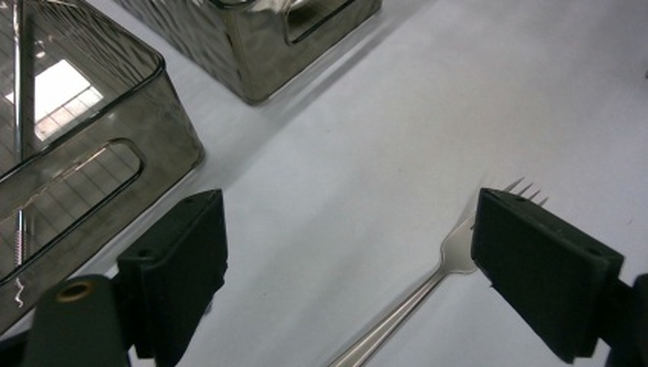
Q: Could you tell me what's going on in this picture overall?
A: Two dark gripper fingers reach in over a pale, flat surface with a fork lying on it. Two see-through bins with cut-out handles sit toward the top and left, and the left one has a thin metal utensil in it.
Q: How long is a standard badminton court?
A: A standard badminton court is 13.4 metres long.
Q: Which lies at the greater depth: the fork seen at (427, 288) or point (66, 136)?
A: fork seen at (427, 288)
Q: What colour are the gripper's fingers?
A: Black
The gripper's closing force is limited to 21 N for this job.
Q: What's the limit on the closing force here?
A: 21 N
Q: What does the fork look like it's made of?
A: Metal
